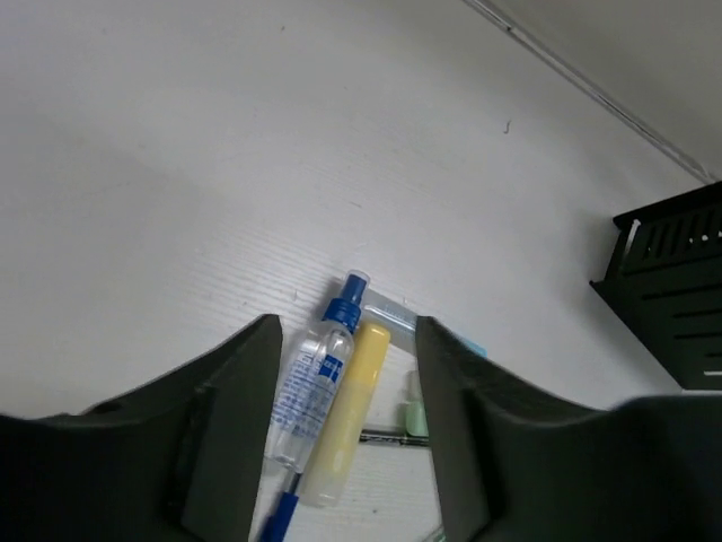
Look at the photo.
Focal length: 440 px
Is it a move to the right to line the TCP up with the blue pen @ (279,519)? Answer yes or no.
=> no
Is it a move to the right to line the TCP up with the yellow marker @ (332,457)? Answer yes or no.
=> no
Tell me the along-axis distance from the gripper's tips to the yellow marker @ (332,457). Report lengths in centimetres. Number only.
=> 0.5
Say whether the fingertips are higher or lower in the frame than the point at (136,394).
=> higher
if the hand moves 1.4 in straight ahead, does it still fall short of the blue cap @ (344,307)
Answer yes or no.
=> yes
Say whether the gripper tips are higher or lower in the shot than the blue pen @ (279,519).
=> higher
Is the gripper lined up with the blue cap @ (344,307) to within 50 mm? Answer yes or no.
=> no
